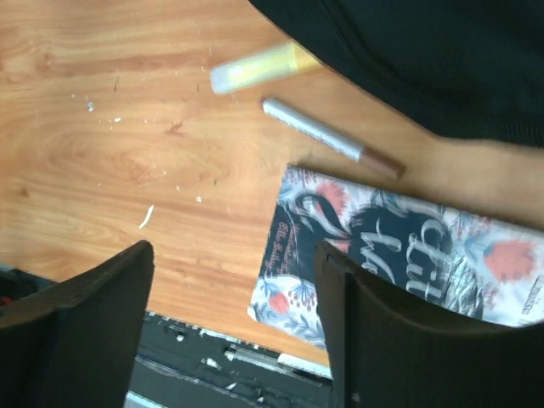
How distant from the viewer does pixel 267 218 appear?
1.060 ft

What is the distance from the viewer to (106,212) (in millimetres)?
401

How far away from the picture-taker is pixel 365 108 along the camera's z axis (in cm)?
27.4

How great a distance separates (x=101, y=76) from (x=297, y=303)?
297 millimetres

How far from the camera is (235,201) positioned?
33.3 cm

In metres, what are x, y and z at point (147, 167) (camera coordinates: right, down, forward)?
(-0.127, -0.038, 0.365)

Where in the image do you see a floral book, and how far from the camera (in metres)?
(434, 255), 0.254 metres

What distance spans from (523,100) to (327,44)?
12.4cm

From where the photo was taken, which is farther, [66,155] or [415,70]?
[66,155]

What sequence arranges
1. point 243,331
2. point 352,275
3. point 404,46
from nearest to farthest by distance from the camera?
1. point 352,275
2. point 404,46
3. point 243,331

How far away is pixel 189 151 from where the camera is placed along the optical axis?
1.118ft

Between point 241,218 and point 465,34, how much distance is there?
0.213 meters

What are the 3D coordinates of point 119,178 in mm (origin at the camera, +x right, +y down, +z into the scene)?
(-165, -27, 383)

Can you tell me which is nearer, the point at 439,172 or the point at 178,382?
the point at 439,172

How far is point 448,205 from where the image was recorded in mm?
266

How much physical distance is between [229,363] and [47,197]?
0.982ft

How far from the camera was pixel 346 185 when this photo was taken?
10.59 inches

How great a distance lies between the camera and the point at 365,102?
273 mm
